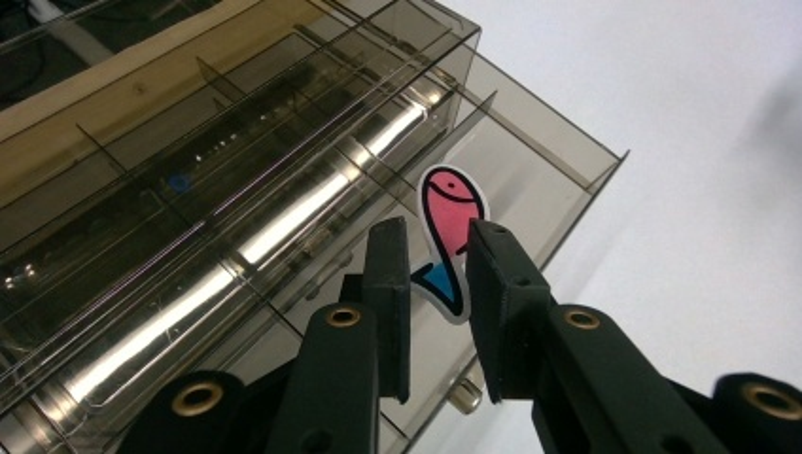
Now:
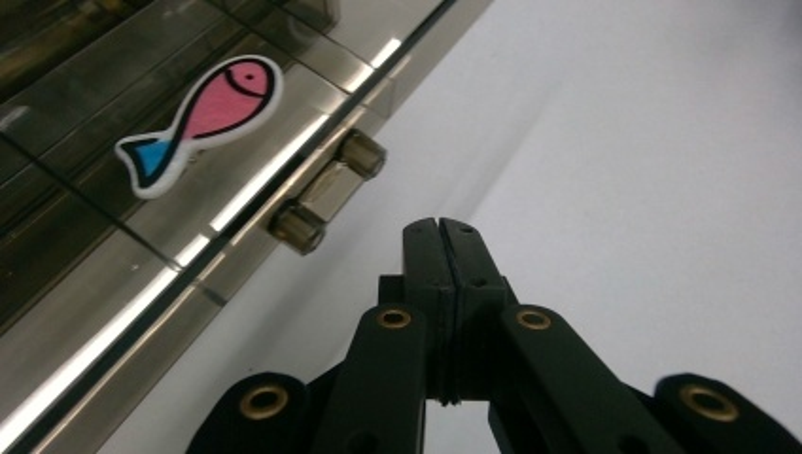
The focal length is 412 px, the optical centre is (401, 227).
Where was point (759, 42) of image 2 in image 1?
[795, 200]
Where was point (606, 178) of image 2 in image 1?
[657, 318]
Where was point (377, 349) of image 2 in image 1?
on the gripper
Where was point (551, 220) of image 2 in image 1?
hidden
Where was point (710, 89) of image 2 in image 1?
[750, 242]
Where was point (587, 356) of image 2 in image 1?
on the gripper
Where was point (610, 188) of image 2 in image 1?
[660, 327]
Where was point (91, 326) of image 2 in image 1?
hidden
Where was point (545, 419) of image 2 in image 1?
on the gripper
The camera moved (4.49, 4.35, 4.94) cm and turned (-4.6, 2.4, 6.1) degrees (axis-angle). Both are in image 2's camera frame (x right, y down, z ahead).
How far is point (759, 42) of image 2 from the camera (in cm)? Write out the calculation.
In image 1: (795, 200)
Lens distortion: small
Without the rotation = (795, 200) rotated by (4.6, -2.4, -6.1) degrees = (761, 128)
Disparity in y = 128 − 42 = 86 px
Pixels from centre = 128 − 227 = -99 px
Depth = (focal length × move down − pixels from centre × move ahead) / disparity = (412 × 4.35 − (-99) × 4.94) / 86 = (1792.2 − (-489.06)) / 86 = 2281.26 / 86 = 26.5 cm
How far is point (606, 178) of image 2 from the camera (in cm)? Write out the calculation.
In image 1: (657, 318)
Lens distortion: small
Without the rotation = (657, 318) rotated by (4.6, -2.4, -6.1) degrees = (637, 256)
Disparity in y = 256 − 178 = 78 px
Pixels from centre = 256 − 227 = 29 px
Depth = (focal length × move down − pixels from centre × move ahead) / disparity = (412 × 4.35 − 29 × 4.94) / 78 = (1792.2 − 143.26) / 78 = 1648.94 / 78 = 21.1 cm
